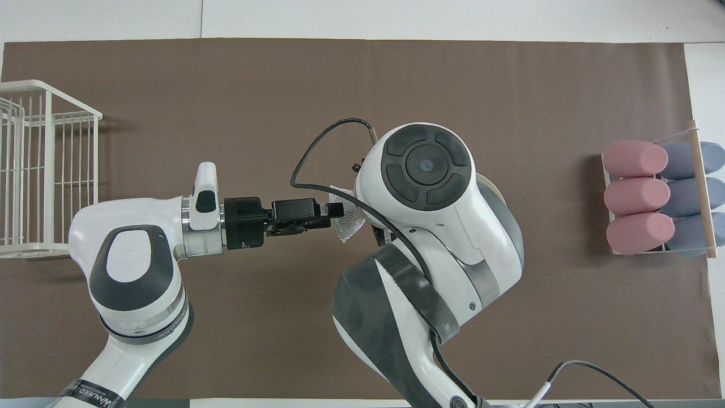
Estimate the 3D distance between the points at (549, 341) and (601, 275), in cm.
18.6
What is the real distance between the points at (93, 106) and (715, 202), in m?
1.251
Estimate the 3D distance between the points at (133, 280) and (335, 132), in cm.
54.8
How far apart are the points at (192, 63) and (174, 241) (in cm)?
55.9
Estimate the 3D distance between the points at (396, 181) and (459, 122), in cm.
64.5
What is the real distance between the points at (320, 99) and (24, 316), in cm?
79.0
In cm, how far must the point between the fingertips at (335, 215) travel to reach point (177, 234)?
22.5
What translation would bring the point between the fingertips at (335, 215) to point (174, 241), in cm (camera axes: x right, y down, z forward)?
-20.0, 3.0, -10.9
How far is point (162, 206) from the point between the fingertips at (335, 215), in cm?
24.1
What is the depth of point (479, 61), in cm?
89.4
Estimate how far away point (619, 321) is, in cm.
83.2
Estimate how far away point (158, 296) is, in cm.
44.1
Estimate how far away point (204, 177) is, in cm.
49.4
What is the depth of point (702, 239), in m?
0.712
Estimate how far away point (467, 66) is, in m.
0.889
